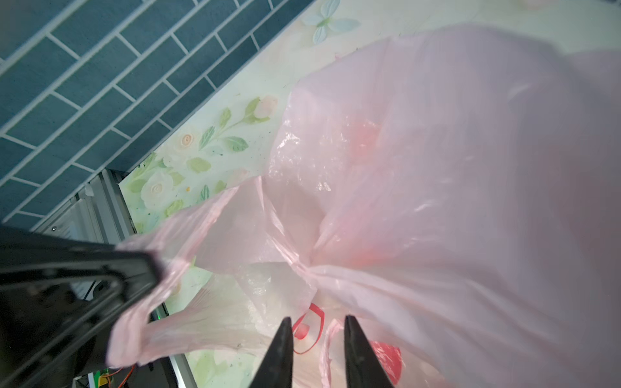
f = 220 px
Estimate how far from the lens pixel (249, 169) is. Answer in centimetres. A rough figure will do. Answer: 35 centimetres
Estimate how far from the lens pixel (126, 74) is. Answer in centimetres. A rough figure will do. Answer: 37 centimetres
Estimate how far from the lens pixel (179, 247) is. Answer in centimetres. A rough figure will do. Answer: 11 centimetres
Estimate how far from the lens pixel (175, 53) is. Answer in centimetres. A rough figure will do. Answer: 39 centimetres
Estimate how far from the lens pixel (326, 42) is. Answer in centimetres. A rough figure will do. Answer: 40 centimetres
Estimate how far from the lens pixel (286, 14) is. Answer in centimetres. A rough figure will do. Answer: 47 centimetres
